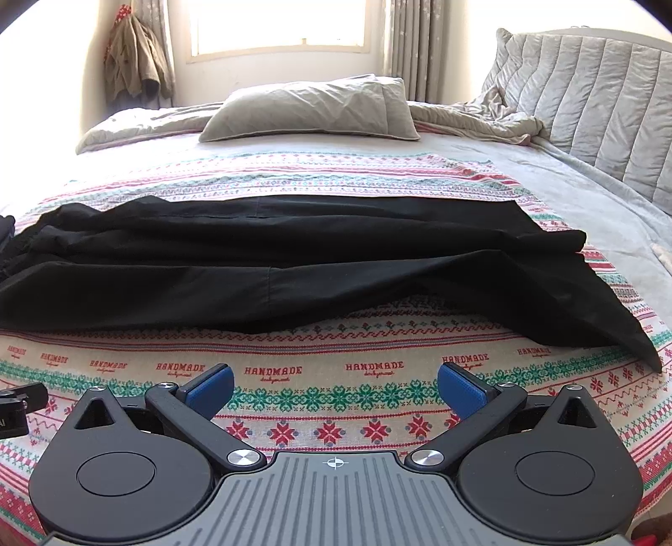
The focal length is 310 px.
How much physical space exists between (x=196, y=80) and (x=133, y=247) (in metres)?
2.454

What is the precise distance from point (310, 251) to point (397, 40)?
2.398 m

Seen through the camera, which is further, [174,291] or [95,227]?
[95,227]

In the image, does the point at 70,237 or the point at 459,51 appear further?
the point at 459,51

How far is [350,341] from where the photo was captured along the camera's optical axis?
0.231m

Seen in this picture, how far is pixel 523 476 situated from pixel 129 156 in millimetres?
1075

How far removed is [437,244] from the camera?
31.1 cm

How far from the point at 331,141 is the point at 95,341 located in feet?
2.345

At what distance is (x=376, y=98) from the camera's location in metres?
0.817

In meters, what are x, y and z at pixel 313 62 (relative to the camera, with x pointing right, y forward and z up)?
(-0.190, 1.972, 1.771)

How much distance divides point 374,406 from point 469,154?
795 mm

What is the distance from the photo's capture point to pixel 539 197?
1.773 ft

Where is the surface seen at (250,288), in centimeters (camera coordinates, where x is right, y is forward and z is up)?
(-6.8, 24.0, 0.2)

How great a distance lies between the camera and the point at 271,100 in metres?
0.804

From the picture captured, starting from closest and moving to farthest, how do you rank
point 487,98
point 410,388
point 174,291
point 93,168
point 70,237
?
point 410,388 < point 174,291 < point 70,237 < point 93,168 < point 487,98

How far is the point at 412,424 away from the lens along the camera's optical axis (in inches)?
6.95

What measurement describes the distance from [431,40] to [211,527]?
2771 millimetres

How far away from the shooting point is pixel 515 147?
37.54 inches

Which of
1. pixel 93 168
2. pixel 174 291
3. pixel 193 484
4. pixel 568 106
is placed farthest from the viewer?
pixel 568 106

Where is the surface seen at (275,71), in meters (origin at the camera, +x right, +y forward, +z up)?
(-0.487, 1.976, 1.701)

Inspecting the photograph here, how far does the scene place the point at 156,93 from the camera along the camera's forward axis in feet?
5.581

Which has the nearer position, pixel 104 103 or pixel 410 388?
pixel 410 388

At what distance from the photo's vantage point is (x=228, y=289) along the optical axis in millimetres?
238
